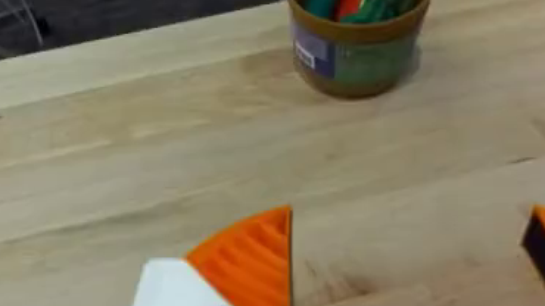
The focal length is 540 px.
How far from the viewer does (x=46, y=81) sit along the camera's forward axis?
0.563 m

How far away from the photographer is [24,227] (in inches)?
20.14

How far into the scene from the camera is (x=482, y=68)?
530 mm

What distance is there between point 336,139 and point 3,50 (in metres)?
1.655

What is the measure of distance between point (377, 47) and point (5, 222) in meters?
0.383

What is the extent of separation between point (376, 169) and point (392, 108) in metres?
0.065

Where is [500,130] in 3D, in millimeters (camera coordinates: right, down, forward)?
(214, -21, 506)

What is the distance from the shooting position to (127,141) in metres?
0.534

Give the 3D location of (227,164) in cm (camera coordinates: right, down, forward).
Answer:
(-4.3, 1.1, 51.7)

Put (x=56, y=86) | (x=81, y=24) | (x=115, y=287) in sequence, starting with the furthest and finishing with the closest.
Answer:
(x=81, y=24) → (x=56, y=86) → (x=115, y=287)

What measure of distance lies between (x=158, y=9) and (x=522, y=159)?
1.725m

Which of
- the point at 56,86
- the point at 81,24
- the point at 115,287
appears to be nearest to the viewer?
the point at 115,287

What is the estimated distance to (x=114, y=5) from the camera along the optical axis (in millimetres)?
2030

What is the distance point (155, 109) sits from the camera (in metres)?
0.543

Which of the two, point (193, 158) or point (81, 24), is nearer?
point (193, 158)

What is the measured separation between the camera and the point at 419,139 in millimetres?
510

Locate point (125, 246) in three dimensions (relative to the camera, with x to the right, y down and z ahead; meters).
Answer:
(-0.136, 0.087, 0.495)

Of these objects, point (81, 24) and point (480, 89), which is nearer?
point (480, 89)

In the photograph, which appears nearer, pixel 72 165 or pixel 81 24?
pixel 72 165

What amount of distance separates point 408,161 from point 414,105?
0.058 metres

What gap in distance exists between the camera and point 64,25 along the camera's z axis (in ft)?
6.548

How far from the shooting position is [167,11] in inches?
78.66

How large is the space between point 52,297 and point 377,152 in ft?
1.084
